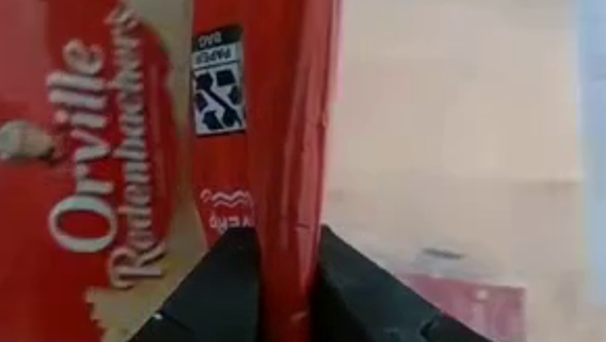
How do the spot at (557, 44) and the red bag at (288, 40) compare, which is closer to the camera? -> red bag at (288, 40)
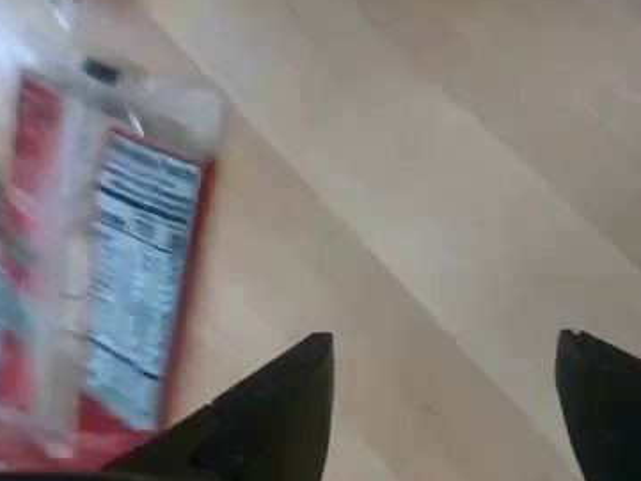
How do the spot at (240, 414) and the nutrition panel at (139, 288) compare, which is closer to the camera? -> spot at (240, 414)
